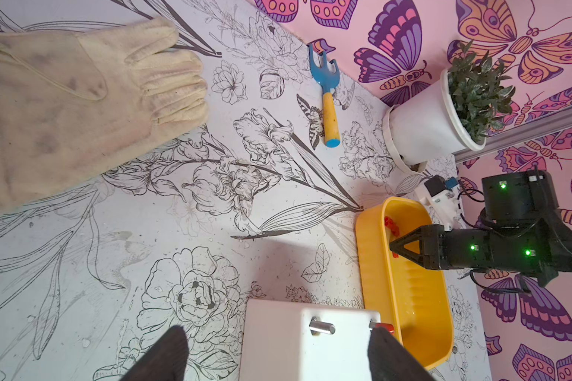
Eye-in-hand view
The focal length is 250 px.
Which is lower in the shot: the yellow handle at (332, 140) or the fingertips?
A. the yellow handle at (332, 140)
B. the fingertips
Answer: B.
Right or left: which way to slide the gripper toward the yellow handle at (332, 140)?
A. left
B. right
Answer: B.
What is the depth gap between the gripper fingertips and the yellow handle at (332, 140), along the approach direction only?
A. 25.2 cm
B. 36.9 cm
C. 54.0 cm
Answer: B.
